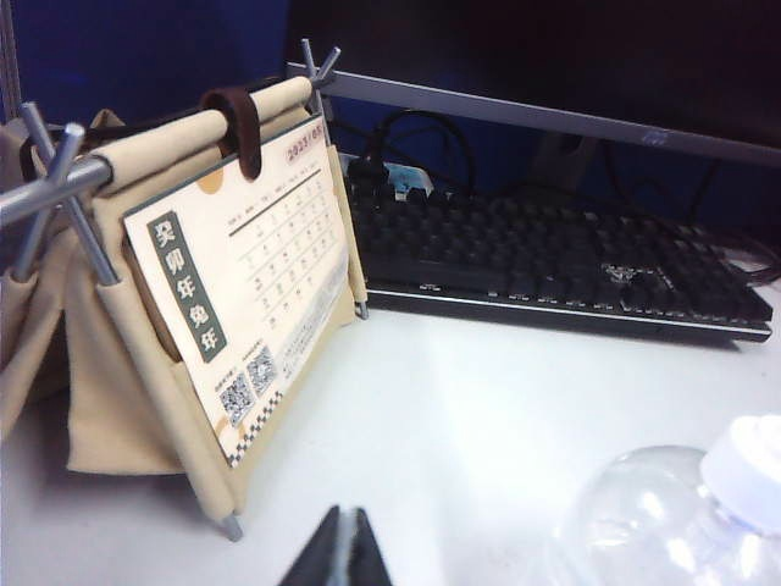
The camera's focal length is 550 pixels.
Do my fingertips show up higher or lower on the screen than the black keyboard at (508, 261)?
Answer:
lower
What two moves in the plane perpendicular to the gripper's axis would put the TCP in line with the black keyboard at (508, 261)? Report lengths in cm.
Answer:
right: 9.1 cm, down: 11.0 cm
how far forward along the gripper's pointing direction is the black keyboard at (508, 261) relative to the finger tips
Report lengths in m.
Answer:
0.332 m
